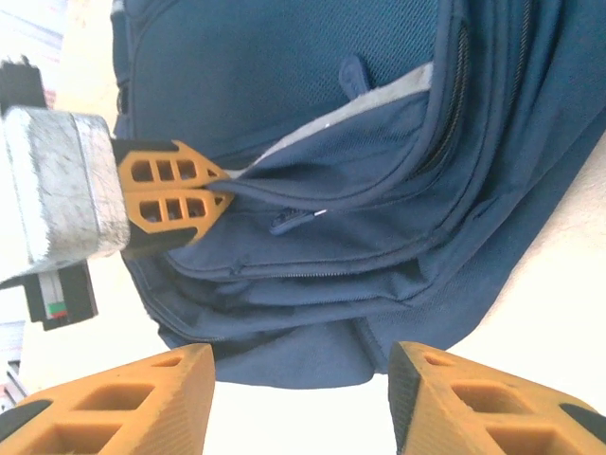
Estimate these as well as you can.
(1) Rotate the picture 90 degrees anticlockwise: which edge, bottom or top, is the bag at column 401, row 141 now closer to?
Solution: top
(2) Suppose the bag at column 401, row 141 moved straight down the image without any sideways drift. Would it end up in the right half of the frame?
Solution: yes
